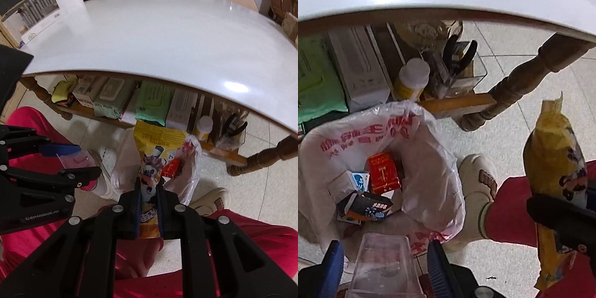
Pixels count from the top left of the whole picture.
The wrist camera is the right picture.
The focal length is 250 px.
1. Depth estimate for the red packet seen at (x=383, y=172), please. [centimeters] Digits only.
50.1
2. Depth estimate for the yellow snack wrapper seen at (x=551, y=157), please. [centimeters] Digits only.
10.4
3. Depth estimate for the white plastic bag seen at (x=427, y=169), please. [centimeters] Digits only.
43.6
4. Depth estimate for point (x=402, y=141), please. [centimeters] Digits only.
47.4
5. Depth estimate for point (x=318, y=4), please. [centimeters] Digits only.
6.9
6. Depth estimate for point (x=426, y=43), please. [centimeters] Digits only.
45.2
